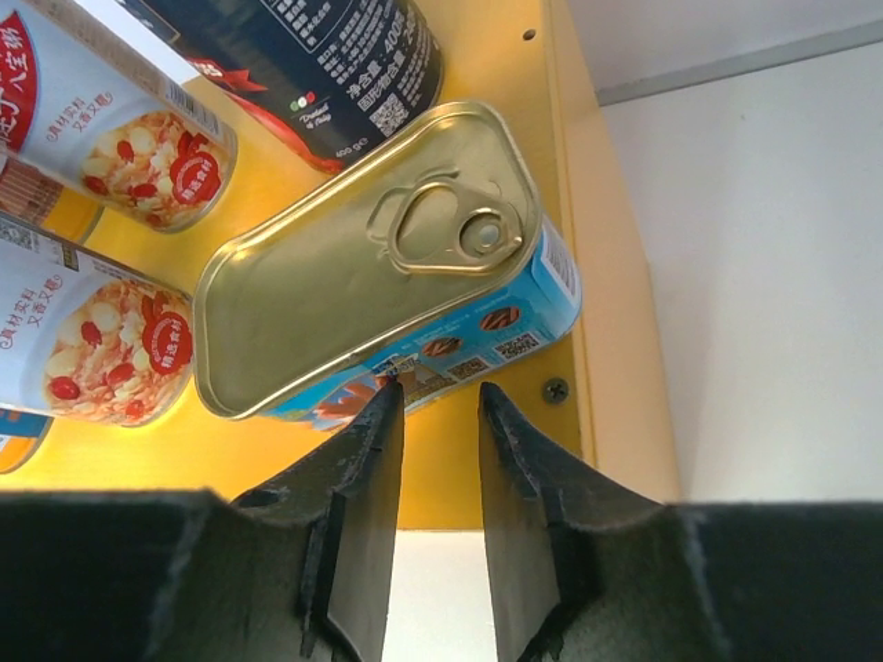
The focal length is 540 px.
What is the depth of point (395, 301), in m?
0.128
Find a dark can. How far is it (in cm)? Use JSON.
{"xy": [333, 75], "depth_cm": 17.1}
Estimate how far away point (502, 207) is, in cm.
11.9
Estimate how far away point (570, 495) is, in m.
0.076
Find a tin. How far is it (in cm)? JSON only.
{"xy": [421, 272], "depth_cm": 12.6}
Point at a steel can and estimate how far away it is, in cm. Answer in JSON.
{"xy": [93, 116], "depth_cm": 20.0}
